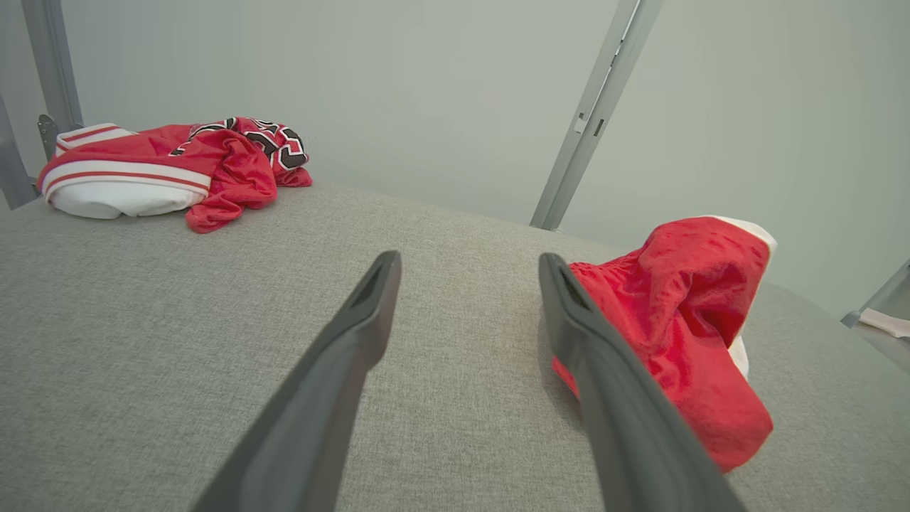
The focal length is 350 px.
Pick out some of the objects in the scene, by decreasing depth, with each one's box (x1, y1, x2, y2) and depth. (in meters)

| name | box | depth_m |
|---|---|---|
| red white jersey | [38, 117, 312, 233] | 0.339 |
| red white jersey | [570, 216, 777, 471] | 0.207 |

